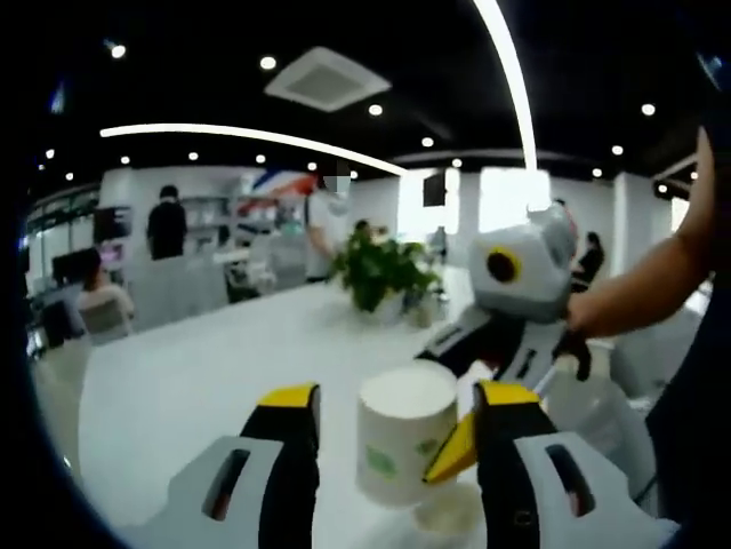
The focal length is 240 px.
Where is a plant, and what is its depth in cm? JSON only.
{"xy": [374, 269], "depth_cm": 73.5}
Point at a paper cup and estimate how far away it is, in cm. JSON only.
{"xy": [407, 405], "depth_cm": 10.3}
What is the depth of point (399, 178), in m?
5.741
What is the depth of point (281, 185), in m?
4.979
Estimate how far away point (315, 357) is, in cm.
61.2
